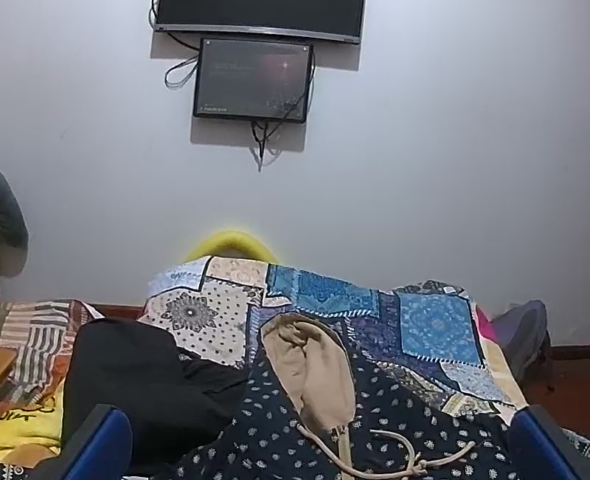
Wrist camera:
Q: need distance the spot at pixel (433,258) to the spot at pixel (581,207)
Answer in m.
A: Around 0.80 meters.
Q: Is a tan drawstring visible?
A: yes
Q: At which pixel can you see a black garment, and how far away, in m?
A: (142,382), 0.56 meters
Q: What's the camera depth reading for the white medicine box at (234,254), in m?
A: I can't tell, because I don't see any white medicine box.
